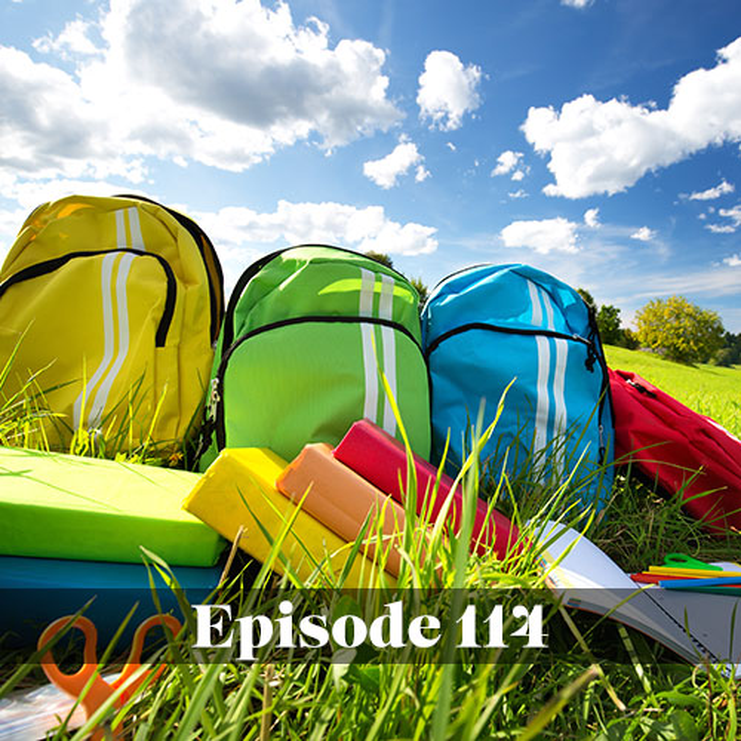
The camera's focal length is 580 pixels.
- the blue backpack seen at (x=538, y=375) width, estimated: 0.30 metres
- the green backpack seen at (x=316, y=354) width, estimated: 0.34 metres
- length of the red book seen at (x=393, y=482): 0.23 metres
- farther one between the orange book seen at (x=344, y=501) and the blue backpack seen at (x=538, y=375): the blue backpack
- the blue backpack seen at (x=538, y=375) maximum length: 0.44 metres
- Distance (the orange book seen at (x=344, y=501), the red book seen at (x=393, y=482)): 0.07 metres
